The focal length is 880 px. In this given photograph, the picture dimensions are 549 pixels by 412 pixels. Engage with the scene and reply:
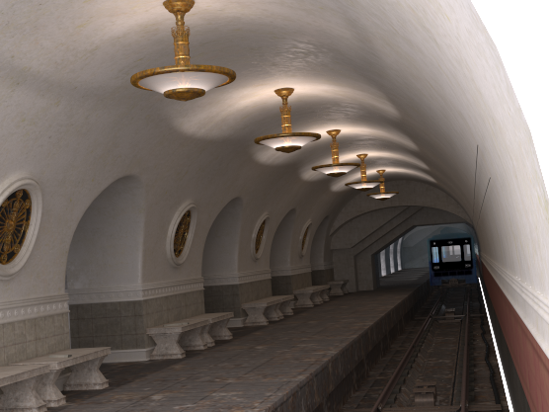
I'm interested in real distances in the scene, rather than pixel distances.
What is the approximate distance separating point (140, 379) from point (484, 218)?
5.60m

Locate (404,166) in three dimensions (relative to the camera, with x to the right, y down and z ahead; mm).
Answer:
(3785, -1149, 25476)

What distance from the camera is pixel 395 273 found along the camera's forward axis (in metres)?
56.9

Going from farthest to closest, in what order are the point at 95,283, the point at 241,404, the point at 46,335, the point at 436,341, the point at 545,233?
the point at 436,341 → the point at 95,283 → the point at 46,335 → the point at 241,404 → the point at 545,233

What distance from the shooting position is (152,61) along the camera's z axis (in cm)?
1012

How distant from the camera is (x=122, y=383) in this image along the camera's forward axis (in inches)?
452

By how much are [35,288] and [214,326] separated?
6.69m

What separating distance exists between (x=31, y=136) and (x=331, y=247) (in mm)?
24168

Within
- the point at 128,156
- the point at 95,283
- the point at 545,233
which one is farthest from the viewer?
the point at 95,283

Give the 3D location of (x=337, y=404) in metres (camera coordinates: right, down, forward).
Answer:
(1.00, 3.16, 13.92)

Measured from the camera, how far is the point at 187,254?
16192 mm

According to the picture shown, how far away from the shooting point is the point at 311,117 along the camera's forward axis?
626 inches

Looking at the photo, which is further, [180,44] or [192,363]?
[192,363]

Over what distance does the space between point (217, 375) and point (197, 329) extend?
12.6 ft

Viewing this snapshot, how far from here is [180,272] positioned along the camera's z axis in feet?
52.9

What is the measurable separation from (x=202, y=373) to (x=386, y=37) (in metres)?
6.33

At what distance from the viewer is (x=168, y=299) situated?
15402 millimetres

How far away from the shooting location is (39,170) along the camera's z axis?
10225 millimetres

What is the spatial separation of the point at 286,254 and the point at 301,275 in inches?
70.4

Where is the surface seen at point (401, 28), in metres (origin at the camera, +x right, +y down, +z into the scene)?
(0.88, -1.23, 6.05)

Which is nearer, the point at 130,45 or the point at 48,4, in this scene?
the point at 48,4

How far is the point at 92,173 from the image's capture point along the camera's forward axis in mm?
11558

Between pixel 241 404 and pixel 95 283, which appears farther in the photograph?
pixel 95 283
